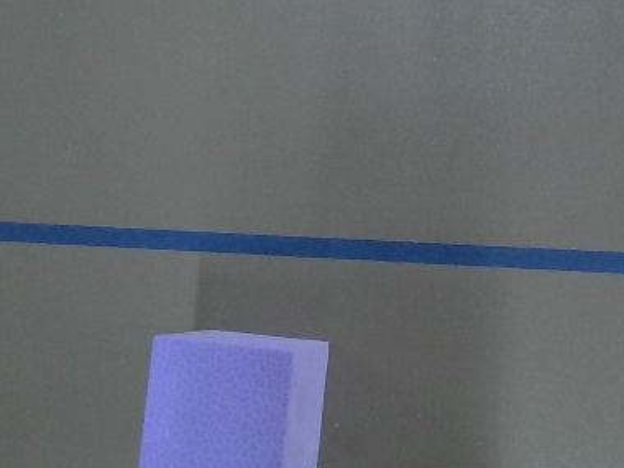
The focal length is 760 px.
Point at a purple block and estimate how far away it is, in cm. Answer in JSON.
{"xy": [232, 421], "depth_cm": 30.7}
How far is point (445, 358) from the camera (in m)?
0.359
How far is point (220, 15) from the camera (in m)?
0.378
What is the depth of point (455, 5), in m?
0.366
